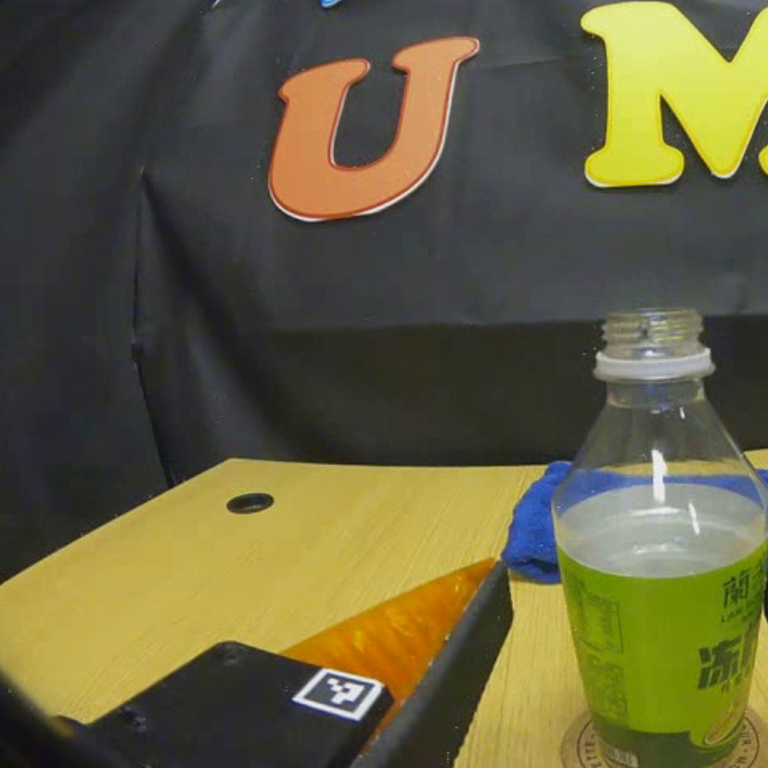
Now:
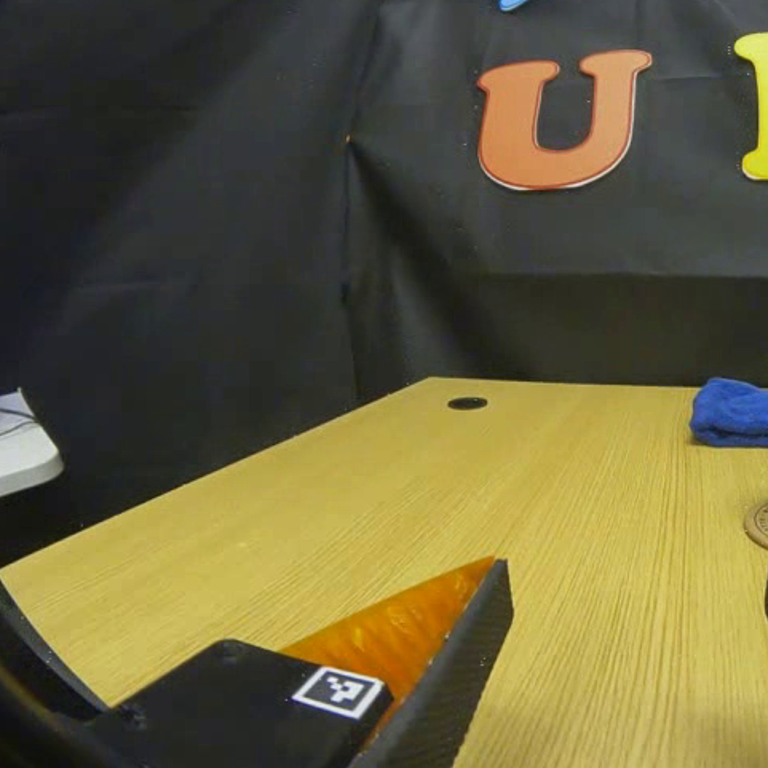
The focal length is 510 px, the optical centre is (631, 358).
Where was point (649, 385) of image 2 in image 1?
[479, 465]
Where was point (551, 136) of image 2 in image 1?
[351, 149]
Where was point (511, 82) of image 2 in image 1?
[315, 87]
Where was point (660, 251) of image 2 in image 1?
[476, 290]
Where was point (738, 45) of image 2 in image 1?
[586, 19]
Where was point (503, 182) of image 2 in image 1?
[292, 212]
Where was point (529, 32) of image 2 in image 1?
[346, 28]
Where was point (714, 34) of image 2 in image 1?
[558, 10]
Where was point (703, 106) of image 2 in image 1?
[538, 97]
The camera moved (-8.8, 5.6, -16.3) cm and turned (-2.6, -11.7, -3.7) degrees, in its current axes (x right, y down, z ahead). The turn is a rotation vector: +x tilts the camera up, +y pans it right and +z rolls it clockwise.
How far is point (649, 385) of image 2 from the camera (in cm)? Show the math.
Match in image 1: (479, 465)
Lens distortion: too large to triangulate
Depth by eye ≈ 72.7 cm
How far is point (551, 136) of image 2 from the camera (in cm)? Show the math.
Match in image 1: (351, 149)
Lens distortion: too large to triangulate
Depth by eye ≈ 69.8 cm
